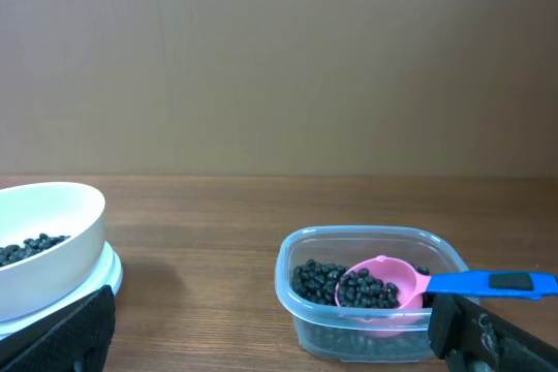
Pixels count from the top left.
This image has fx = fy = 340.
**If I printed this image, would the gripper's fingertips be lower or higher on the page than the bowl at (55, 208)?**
lower

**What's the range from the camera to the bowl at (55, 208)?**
about 0.383 m

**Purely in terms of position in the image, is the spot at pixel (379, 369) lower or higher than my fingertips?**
lower

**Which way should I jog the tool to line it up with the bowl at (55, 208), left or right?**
left

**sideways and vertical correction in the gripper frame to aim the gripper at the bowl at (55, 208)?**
left by 0.258 m / down by 0.112 m

